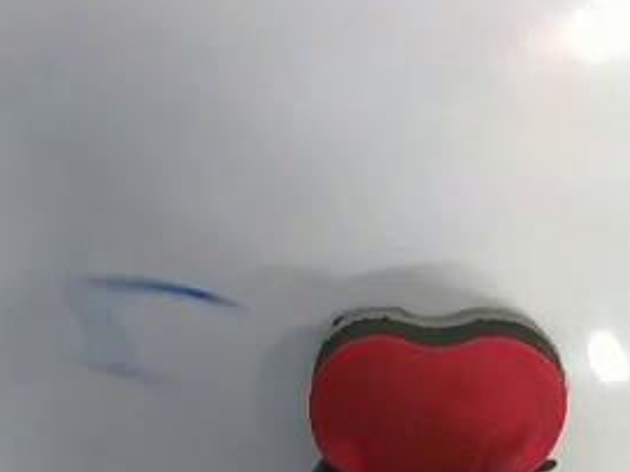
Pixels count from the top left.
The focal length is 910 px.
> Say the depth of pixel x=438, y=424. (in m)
0.124
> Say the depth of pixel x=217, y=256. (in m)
0.149
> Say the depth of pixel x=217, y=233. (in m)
0.148
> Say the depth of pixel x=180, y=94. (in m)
0.141
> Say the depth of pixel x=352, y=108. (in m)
0.142
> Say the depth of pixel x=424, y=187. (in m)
0.147
